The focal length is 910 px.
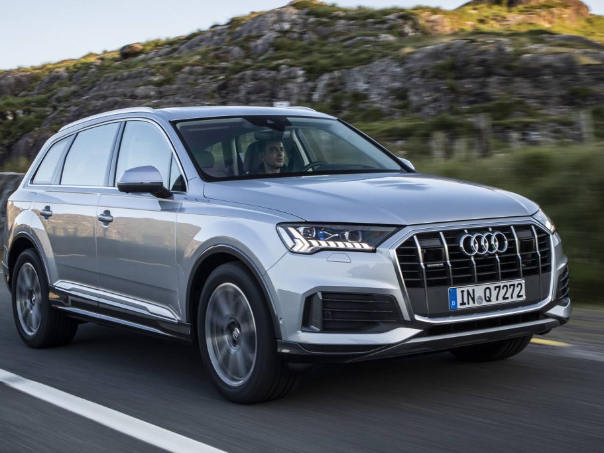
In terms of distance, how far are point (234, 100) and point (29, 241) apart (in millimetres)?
33924

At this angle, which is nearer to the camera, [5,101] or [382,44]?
[382,44]

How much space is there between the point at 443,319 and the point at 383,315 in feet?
1.01

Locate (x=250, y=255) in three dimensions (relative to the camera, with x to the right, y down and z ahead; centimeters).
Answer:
(-26, 15, 465)

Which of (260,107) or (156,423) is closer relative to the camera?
(156,423)

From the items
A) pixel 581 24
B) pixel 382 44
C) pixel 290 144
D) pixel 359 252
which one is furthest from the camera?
pixel 581 24

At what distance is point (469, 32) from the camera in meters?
40.7

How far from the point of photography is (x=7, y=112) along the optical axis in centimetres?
4988

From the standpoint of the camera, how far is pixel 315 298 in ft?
14.3

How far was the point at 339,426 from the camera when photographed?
4.37 metres

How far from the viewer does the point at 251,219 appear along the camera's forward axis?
4.75 m

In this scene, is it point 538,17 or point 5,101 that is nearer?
point 5,101

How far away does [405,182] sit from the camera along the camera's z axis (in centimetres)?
526

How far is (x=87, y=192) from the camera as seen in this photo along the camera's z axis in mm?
6440

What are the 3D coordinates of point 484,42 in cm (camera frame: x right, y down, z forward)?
(752, -758, 3746)

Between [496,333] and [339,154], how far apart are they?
200 cm

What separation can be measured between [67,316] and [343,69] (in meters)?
33.3

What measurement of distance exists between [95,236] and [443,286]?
8.91 ft

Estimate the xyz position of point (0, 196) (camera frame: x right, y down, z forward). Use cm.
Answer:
(-743, -74, 2241)

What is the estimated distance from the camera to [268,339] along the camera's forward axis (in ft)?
15.0

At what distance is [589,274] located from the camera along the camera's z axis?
28.2 feet

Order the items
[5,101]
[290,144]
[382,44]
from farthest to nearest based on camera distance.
[5,101] > [382,44] > [290,144]

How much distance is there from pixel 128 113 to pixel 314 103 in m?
31.4
